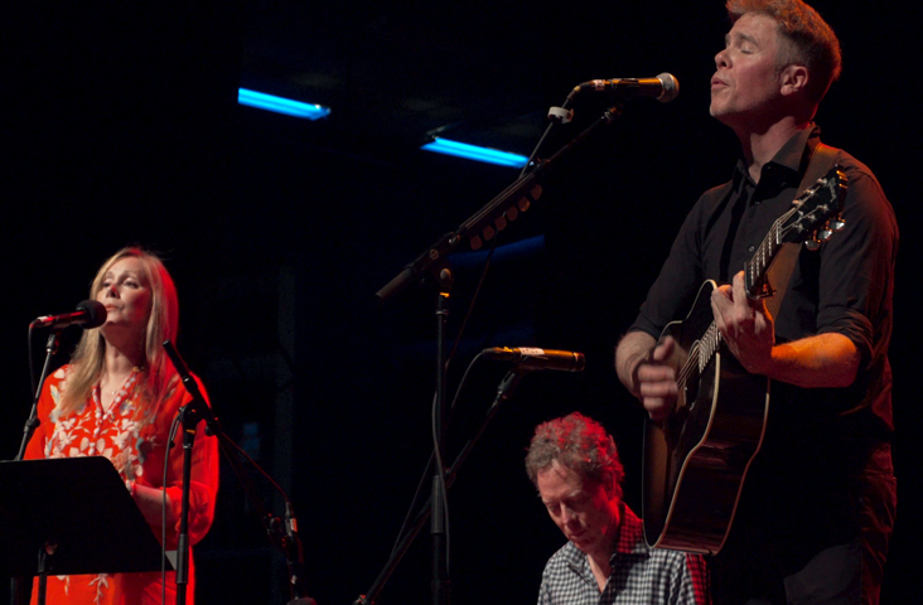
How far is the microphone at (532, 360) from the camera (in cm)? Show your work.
Edges: (480, 356), (585, 360)
Actual size across the view ≈ 26.6 cm
Size in the image = √((585 − 480)² + (360 − 356)²) = 105 px
Focal length ≈ 1860 px
Depth = focal length × actual size ÷ size in the image = 1860 × 26.6 ÷ 105 = 471.2 cm
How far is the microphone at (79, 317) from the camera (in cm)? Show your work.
Edges: (30, 323), (106, 320)
Actual size across the view ≈ 23.5 cm
Size in the image = √((106 − 30)² + (323 − 320)²) = 76 px
Depth = focal length × actual size ÷ size in the image = 1860 × 23.5 ÷ 76 = 575.1 cm
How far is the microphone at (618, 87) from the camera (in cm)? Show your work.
Edges: (573, 88), (679, 88)
Actual size across the view ≈ 27.8 cm
Size in the image = 679 − 573 = 106 px
Depth = focal length × actual size ÷ size in the image = 1860 × 27.8 ÷ 106 = 487.8 cm
